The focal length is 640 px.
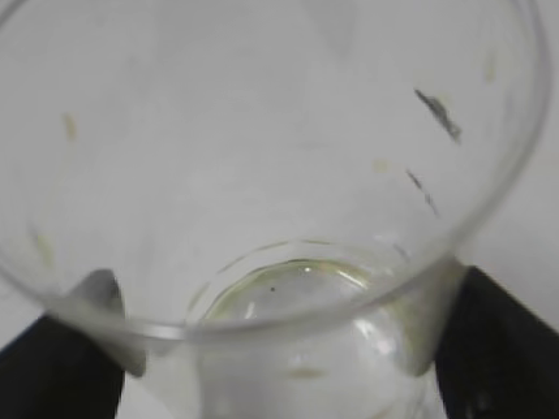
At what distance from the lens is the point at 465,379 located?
10.7 cm

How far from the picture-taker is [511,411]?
3.61 inches

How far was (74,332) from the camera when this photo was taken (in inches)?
3.76

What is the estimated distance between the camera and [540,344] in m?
0.093

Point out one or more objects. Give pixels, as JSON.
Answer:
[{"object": "cup", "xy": [262, 98]}]

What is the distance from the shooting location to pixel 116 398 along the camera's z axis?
0.113 meters

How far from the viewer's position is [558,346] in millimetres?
93

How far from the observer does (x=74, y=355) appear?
9.1cm

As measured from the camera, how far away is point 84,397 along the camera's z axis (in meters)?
0.096
